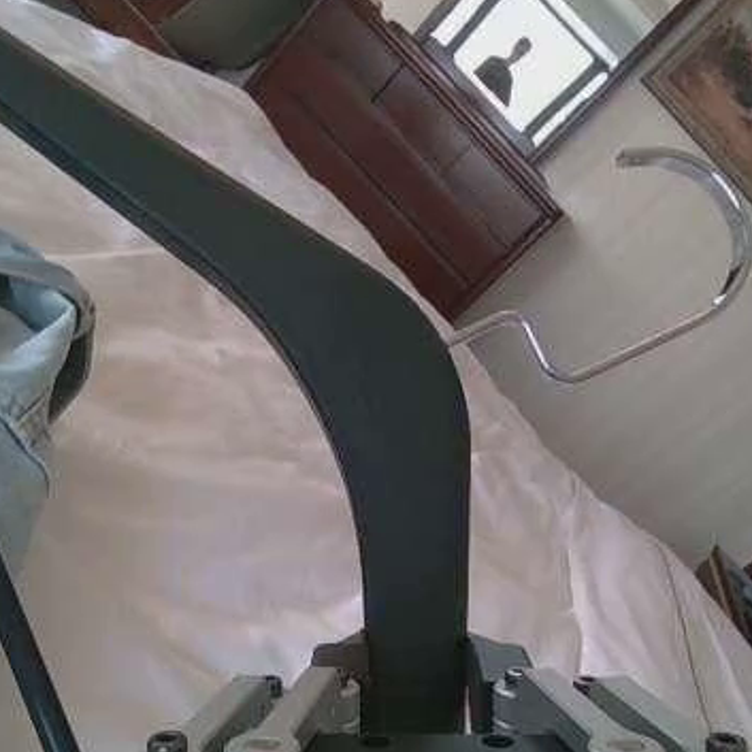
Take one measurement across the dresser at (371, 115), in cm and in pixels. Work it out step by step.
Actual span ≈ 114.6 cm
Opposite edges: (293, 31), (510, 265)
Apparent span = √((510 − 293)² + (265 − 31)²) = 319 px
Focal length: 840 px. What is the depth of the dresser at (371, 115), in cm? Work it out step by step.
Distance = focal length × actual span / apparent span = 840 × 114.6 / 319 = 301.8 cm
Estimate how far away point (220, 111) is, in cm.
135.8
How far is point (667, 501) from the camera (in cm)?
362.5
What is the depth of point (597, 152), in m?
3.313
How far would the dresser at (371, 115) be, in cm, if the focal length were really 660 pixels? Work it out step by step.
Distance = focal length × actual span / apparent span = 660 × 114.6 / 319 = 237.1 cm
